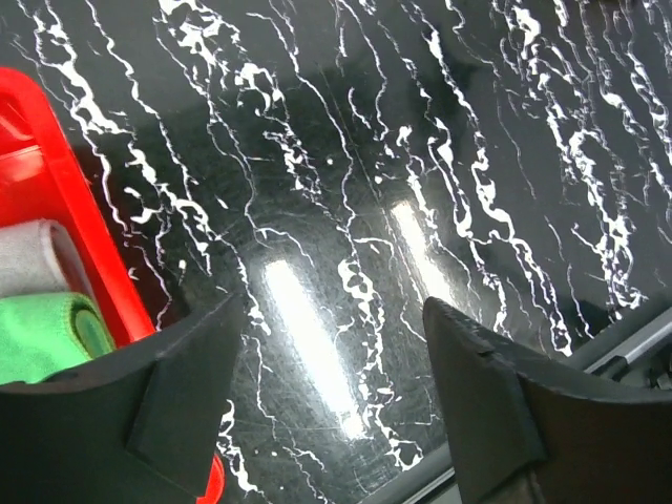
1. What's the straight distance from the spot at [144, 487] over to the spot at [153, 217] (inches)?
approx. 11 inches
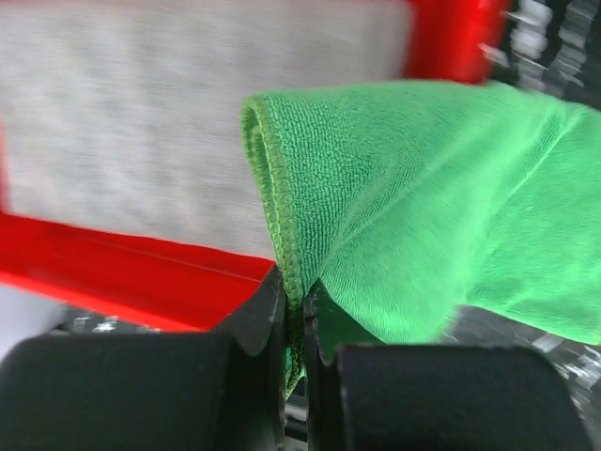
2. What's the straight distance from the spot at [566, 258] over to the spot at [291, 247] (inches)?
approx. 8 inches
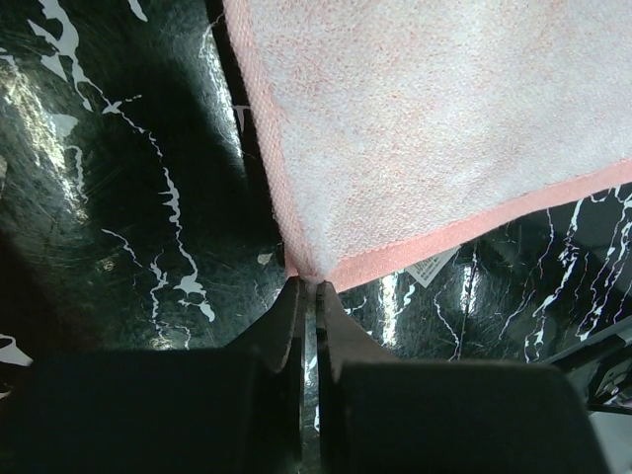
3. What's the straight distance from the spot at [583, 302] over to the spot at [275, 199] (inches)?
approx. 11 inches
